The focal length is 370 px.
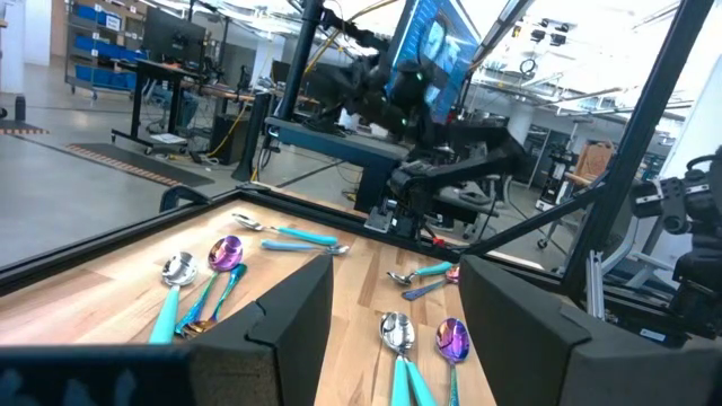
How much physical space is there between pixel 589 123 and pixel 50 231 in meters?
5.451

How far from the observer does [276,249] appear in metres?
0.602

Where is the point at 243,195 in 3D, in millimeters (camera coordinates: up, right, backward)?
(24, -264, -797)

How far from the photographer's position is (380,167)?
42.35 inches

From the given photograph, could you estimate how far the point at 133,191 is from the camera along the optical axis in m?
2.994

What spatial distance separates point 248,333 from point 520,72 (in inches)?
216.95

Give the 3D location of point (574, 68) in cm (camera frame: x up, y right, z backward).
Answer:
(173.7, 264.5, -455.0)

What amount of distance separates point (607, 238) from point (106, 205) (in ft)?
9.861

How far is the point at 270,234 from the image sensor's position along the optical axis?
2.157 ft

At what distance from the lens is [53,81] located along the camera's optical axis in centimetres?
474.6

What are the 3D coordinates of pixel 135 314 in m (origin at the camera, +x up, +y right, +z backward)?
(-0.110, -0.234, -0.371)

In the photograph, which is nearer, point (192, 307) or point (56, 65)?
point (192, 307)

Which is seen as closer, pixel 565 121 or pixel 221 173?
pixel 221 173

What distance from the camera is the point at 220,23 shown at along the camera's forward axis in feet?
15.794

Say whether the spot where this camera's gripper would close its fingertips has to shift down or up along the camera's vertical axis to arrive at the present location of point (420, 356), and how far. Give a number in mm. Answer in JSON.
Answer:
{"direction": "down", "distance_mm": 155}

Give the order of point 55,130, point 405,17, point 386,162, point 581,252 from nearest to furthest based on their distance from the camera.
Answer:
point 581,252
point 405,17
point 386,162
point 55,130

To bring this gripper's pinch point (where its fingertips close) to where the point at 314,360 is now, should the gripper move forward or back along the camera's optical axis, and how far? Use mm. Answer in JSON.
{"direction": "back", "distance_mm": 27}

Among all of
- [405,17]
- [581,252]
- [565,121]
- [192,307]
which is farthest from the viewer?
[565,121]

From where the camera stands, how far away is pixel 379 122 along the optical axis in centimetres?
67.0

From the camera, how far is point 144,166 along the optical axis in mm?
3655

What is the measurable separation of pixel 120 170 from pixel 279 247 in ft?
11.528

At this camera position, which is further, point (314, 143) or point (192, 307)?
point (314, 143)

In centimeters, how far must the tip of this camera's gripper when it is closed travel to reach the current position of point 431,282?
55.1

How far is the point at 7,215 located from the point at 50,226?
0.247 metres

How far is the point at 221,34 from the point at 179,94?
3.820 ft

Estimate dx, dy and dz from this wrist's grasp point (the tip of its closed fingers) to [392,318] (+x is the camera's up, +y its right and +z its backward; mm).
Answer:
(-122, 25, -351)

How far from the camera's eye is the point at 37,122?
403.5 cm
